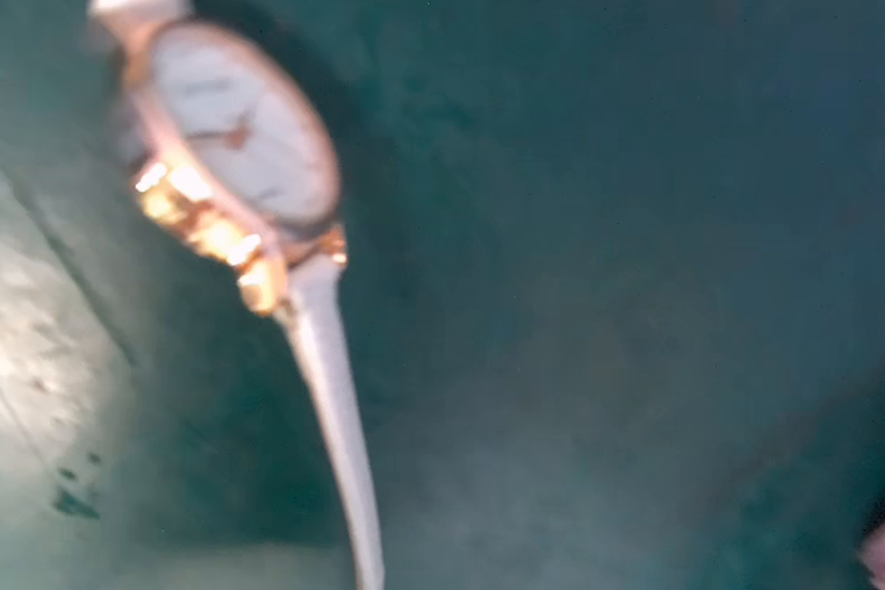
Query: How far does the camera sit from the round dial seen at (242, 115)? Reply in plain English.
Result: It's roughly 83 millimeters from the lens.
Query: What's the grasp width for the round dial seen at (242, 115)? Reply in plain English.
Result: I'd say 17 millimeters.
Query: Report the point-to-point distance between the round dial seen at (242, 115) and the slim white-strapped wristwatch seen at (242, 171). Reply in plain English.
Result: About 7 millimeters, straight-line.
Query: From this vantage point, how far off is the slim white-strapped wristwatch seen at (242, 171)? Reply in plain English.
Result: Its depth is about 83 millimeters.
